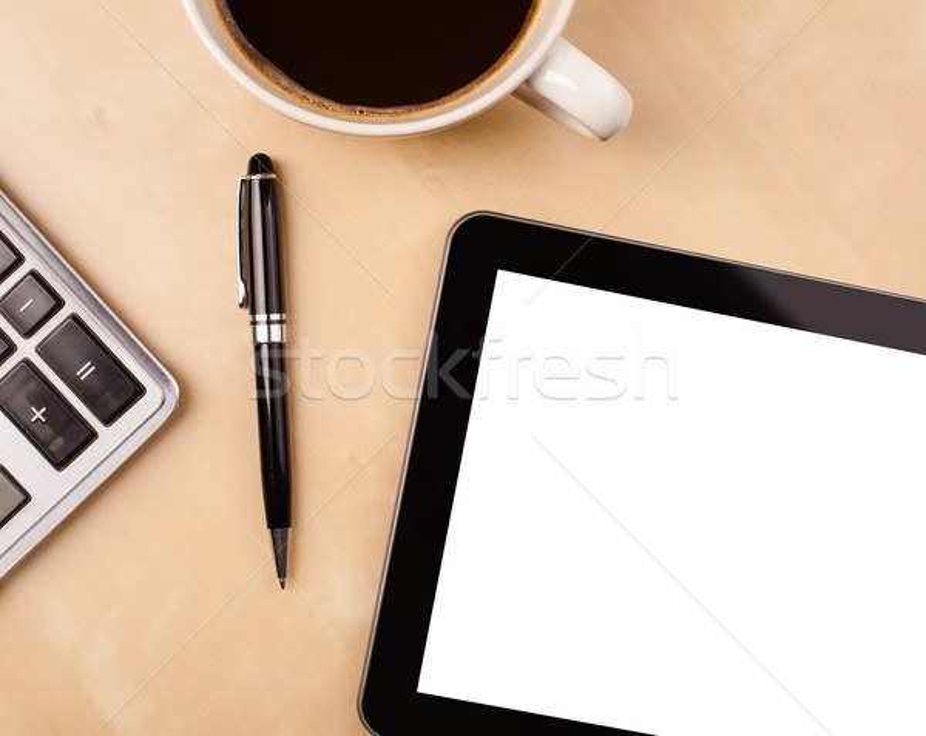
Based on the photo, the length of the pen barrel near (x=273, y=432) is estimated at 2.3 inches.
For the equals key, the width is 0.7 inches.
A grasp on the pen barrel near (x=273, y=432) requires a jaw opening of about 0.4 inches.
The black pen is roughly 0.4 inches across.
End to end, the pen clip spans about 1.7 inches.
Taking its longest dimension, the equals key measures about 1.3 inches.
At its longest, the black pen measures roughly 5.4 inches.
